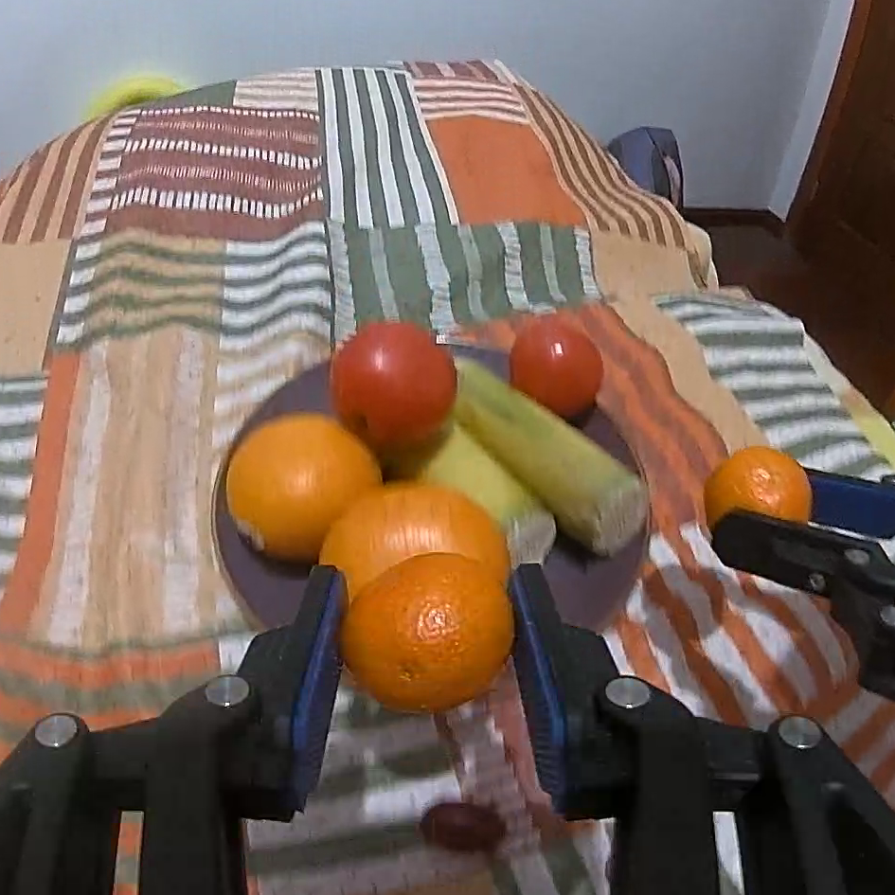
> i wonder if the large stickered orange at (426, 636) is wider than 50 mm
no
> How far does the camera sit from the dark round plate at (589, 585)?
22.8 cm.
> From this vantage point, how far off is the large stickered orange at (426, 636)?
Around 10.0 cm.
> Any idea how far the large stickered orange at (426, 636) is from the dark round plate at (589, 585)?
Best guess: 14.6 cm.
